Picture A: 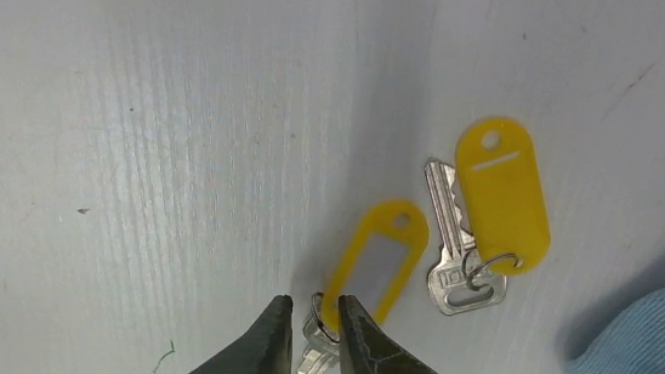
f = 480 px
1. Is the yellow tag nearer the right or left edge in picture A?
right
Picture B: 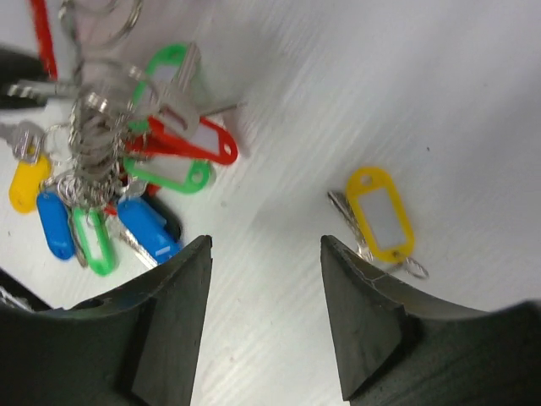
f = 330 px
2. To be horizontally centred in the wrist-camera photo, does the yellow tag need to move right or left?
right
